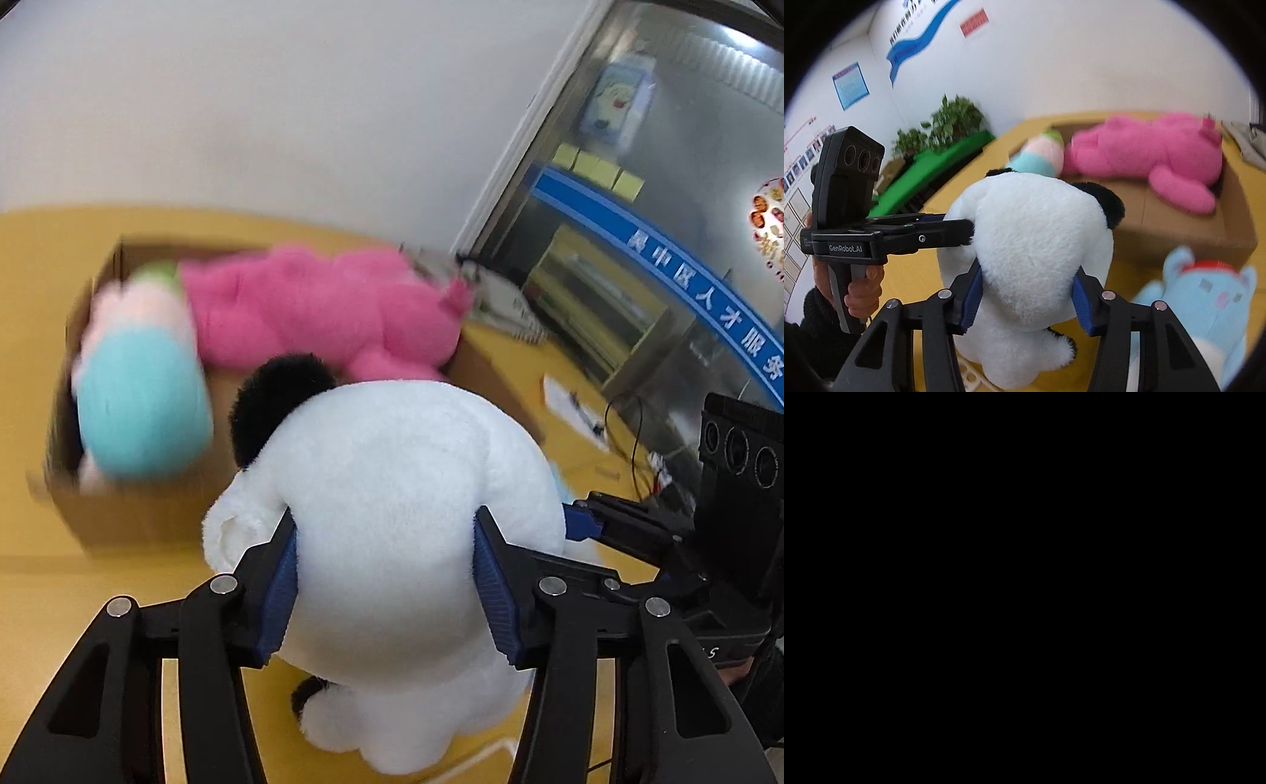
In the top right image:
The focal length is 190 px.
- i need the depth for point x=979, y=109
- Roughly 115.6 cm.
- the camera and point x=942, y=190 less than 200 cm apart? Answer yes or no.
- Yes
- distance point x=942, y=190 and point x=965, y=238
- I get 59.7 cm.
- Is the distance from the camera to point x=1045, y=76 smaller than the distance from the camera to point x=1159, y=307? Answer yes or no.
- No
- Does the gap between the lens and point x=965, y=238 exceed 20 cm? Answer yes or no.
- No
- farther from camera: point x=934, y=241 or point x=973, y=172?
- Farther: point x=973, y=172
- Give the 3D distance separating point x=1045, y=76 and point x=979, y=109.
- Approximately 57.0 cm.
